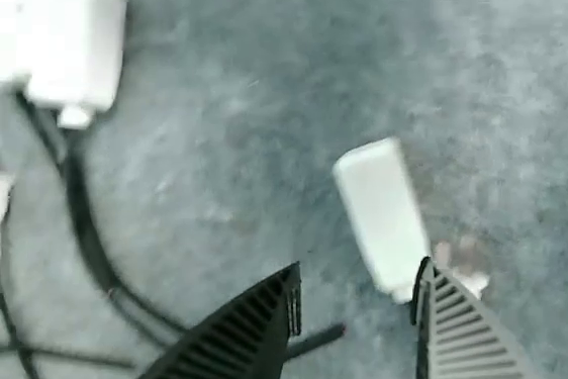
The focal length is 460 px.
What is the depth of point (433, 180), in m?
0.171
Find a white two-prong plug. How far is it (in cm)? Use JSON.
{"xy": [378, 217], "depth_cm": 17.1}
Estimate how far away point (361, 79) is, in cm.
17.1
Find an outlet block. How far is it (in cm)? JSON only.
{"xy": [68, 37], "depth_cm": 17.8}
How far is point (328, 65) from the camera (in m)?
0.173
